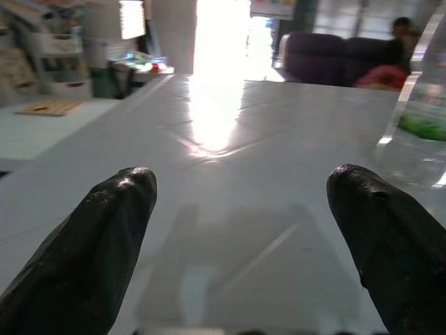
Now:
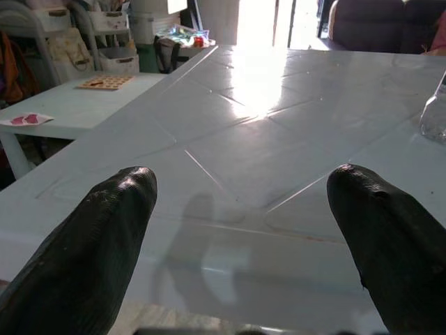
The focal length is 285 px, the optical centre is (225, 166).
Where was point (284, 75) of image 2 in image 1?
[241, 108]
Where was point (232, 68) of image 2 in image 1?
[188, 99]
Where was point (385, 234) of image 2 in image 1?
on the gripper
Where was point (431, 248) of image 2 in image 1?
on the gripper
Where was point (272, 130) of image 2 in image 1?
[231, 176]
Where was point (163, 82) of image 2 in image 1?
[109, 115]
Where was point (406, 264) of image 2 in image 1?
on the gripper
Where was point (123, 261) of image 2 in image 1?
on the gripper
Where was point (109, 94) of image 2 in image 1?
[54, 121]
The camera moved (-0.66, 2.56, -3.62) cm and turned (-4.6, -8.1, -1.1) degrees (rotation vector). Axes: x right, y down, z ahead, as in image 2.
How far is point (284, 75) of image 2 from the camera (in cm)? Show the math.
Same point in image 1: (241, 108)
Lens distortion: small
Without the rotation = (241, 108) rotated by (4.6, 8.1, 1.1) degrees = (284, 83)
Disparity in y = 83 - 75 = 8 px, too small to triangulate
Depth by eye ≈ 51.7 cm
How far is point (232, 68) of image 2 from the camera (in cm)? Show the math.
Same point in image 1: (188, 99)
Lens distortion: small
Without the rotation = (188, 99) rotated by (4.6, 8.1, 1.1) degrees = (230, 75)
Disparity in y = 75 - 68 = 7 px, too small to triangulate
Depth by eye ≈ 55.1 cm
